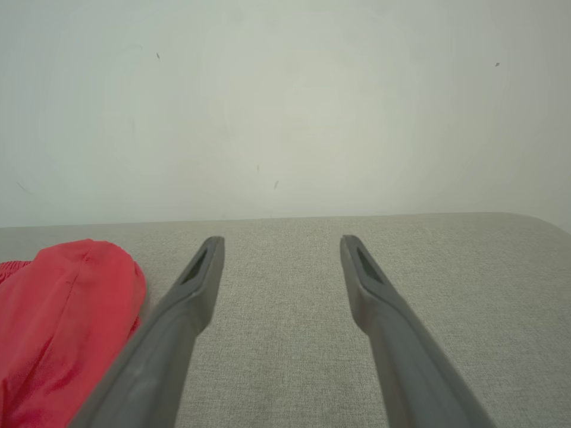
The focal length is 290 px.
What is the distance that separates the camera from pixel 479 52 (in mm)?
429

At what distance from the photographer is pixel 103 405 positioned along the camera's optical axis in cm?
5.4

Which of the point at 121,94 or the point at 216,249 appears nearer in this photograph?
the point at 216,249

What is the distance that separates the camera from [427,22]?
16.55 inches

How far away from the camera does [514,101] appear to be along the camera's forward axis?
0.452m

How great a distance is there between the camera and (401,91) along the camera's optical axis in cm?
46.3

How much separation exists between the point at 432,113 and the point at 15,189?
83.6cm

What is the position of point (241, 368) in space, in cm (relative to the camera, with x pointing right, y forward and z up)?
(-3.2, 20.7, -11.0)

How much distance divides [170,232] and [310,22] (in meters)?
0.372

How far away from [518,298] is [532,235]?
5.81 inches

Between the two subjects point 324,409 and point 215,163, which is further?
point 215,163

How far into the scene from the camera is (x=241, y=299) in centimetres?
26.5

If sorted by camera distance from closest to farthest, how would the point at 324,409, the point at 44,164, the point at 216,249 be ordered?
the point at 216,249
the point at 324,409
the point at 44,164

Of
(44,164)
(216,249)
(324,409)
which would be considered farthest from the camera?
(44,164)

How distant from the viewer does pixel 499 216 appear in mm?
411

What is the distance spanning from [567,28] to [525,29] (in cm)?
6.4

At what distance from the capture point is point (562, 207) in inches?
20.37

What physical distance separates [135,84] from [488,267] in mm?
576

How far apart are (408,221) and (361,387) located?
0.257 meters

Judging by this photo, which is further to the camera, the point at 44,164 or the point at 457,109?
the point at 44,164

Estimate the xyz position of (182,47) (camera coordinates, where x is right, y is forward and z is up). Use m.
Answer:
(-0.166, 0.463, 0.267)

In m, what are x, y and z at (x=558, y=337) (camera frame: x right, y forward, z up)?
(0.210, 0.213, -0.096)

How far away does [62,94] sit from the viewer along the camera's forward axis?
0.512 meters
